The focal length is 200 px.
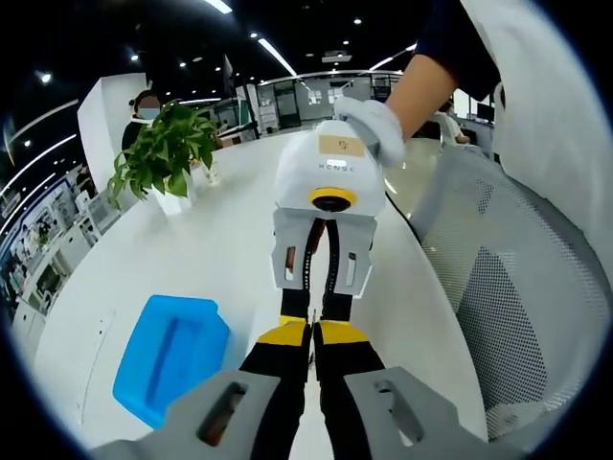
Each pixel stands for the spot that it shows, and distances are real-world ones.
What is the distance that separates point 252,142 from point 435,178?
1.508 metres

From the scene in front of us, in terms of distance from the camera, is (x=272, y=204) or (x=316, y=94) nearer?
(x=272, y=204)

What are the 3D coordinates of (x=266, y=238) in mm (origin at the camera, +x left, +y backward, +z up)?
(81, -369, -13)

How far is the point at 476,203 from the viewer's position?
21.8cm

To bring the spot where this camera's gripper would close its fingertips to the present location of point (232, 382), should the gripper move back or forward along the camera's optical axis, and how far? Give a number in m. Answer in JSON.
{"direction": "back", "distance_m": 0.067}

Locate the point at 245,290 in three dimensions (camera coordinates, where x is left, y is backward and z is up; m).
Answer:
(0.093, -0.271, -0.086)

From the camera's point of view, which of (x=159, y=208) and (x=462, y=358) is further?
(x=159, y=208)

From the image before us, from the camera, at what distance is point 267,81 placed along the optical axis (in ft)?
14.895

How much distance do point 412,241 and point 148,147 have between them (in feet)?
2.154

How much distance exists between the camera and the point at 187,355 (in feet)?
0.603

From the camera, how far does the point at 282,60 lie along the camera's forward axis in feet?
12.349

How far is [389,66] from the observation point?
4151 millimetres

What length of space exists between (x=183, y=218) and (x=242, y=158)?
0.606 metres

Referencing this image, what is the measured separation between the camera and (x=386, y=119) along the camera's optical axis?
10.5 centimetres

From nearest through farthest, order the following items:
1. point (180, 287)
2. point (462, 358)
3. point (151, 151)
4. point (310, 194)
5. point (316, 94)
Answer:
1. point (310, 194)
2. point (462, 358)
3. point (180, 287)
4. point (151, 151)
5. point (316, 94)

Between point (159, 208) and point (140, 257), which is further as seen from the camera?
point (159, 208)

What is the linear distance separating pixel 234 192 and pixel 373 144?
1.842 feet

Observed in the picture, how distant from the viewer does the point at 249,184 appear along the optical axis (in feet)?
2.057

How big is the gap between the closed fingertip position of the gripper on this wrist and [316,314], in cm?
11.9

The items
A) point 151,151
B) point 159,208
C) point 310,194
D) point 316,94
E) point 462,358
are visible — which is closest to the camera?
point 310,194

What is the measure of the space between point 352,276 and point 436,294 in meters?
0.149

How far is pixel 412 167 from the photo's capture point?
2897 mm

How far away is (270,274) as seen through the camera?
292mm

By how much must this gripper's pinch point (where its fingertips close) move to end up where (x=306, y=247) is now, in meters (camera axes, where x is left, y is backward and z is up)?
(0.006, -0.045, 0.045)

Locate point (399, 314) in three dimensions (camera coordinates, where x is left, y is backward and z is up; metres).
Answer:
(-0.104, -0.206, -0.098)

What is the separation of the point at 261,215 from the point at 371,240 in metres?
0.329

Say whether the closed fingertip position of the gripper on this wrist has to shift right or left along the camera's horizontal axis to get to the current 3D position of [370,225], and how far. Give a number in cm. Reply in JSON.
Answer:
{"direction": "right", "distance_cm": 4.5}
